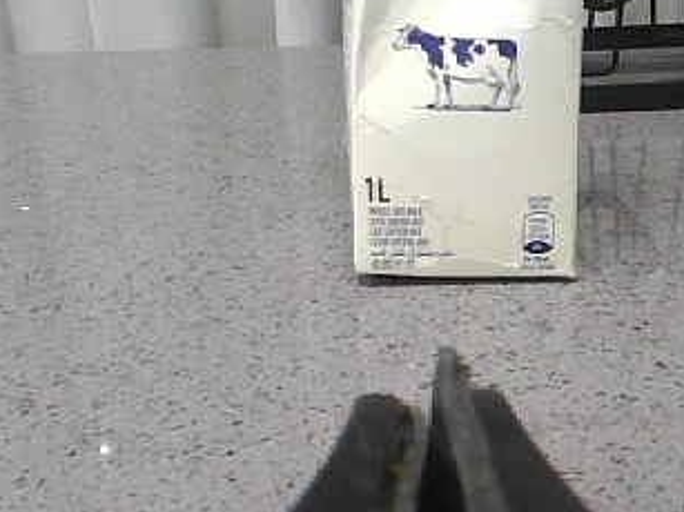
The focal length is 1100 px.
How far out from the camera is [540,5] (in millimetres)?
324

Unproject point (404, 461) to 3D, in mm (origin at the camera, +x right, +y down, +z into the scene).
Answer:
(5, 18, 96)

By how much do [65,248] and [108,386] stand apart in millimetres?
113

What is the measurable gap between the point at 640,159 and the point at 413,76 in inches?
6.92

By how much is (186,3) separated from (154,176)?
0.839 feet

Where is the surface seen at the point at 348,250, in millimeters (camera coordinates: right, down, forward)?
(3, -2, 405)

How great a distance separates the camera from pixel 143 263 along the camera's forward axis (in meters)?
0.41

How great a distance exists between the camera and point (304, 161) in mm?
501

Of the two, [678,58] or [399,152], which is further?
[678,58]

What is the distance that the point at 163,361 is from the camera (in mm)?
336

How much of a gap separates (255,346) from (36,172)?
0.686 ft

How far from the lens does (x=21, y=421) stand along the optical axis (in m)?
0.31

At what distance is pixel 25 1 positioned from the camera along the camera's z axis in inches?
28.71

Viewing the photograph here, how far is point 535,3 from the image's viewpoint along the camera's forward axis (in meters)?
0.32

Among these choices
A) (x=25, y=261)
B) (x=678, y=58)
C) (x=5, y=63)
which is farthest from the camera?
(x=5, y=63)

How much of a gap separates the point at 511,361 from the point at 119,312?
13.3 cm

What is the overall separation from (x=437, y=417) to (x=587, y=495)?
0.552 ft

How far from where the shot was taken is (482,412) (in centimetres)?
10.6

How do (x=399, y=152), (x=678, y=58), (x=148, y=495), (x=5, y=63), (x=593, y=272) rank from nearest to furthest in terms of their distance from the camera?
(x=148, y=495)
(x=399, y=152)
(x=593, y=272)
(x=678, y=58)
(x=5, y=63)

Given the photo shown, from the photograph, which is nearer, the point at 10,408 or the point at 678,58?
the point at 10,408

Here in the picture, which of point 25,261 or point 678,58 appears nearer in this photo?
point 25,261

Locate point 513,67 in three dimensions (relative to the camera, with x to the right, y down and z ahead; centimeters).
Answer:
(5.3, -5.8, 33.3)

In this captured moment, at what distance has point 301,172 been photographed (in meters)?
0.49
